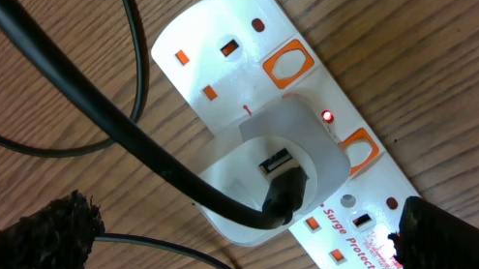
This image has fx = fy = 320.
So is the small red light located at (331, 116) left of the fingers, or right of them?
right
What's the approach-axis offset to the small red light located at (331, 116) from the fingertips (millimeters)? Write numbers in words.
sixty-three millimetres
